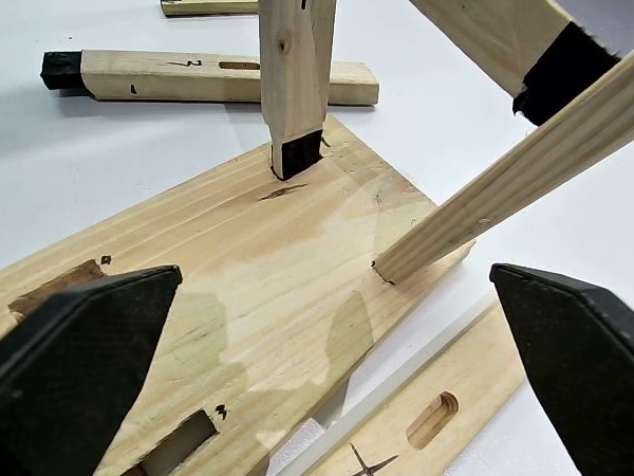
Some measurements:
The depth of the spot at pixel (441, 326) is 8 inches.
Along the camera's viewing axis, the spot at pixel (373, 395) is 6 inches out.
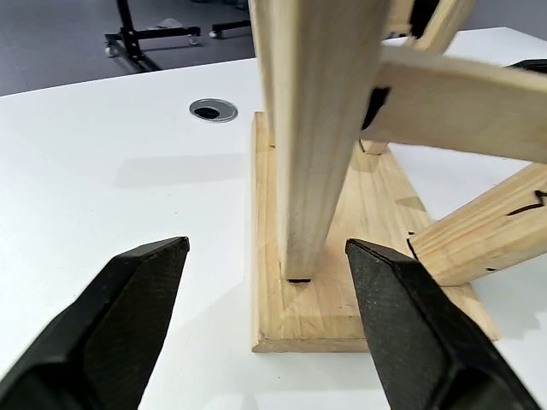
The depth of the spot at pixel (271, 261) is 6 inches.
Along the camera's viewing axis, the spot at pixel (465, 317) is 2 inches out.
